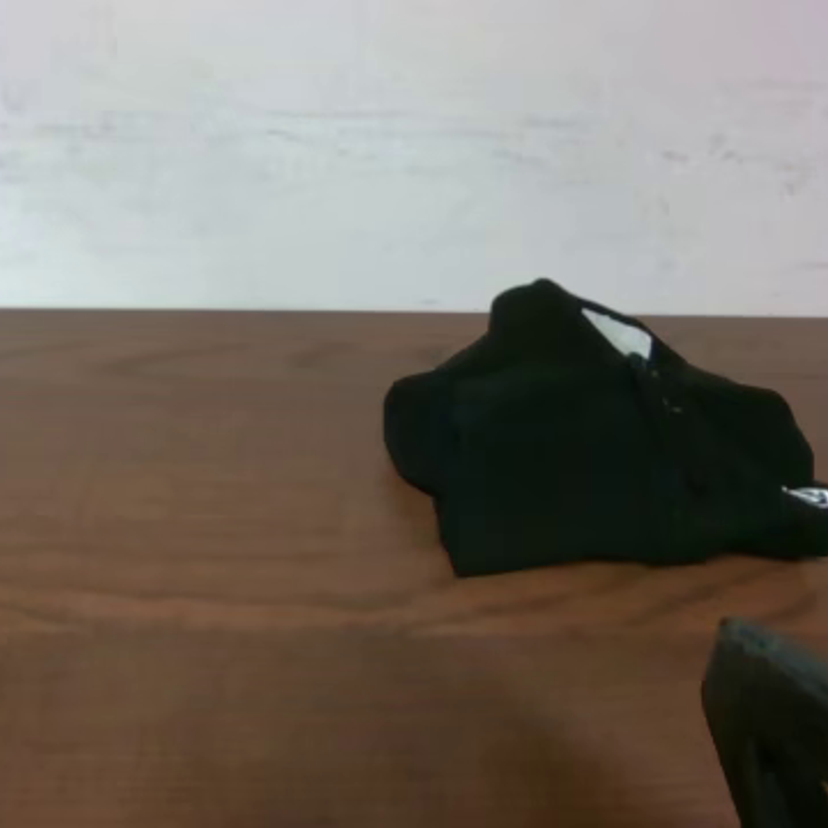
Is the small white tag at (815, 495) inside 63 centimetres of the manipulator's finger tips? Write 1 for yes and 0 for no.
1
